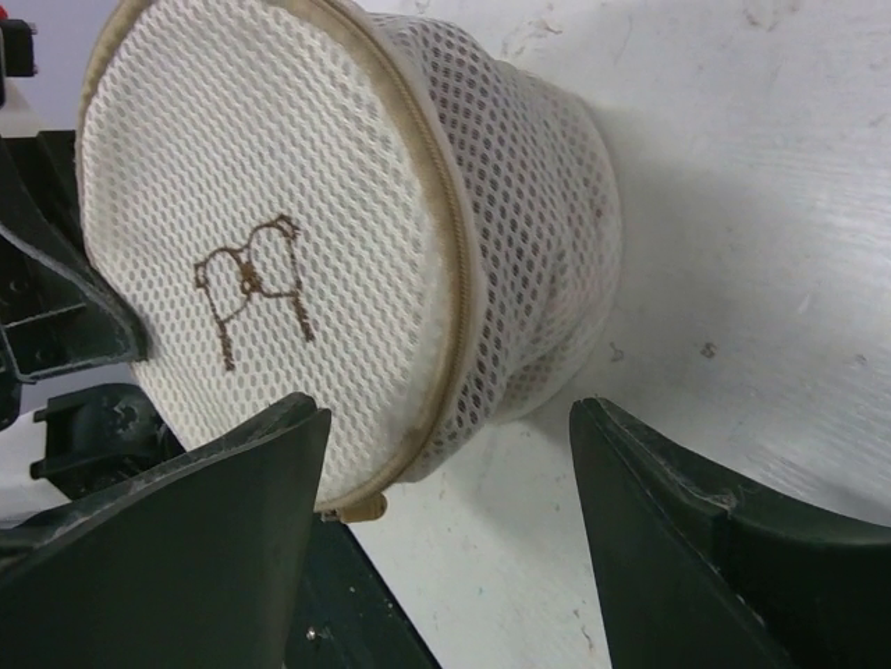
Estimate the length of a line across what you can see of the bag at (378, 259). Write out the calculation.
Real size ≈ 19.1 cm
Endpoints: (91, 259), (618, 259)
Apparent size = 618 − 91 = 527 px
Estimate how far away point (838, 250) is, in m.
0.165
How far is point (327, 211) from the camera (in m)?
0.154
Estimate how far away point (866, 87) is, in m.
0.163
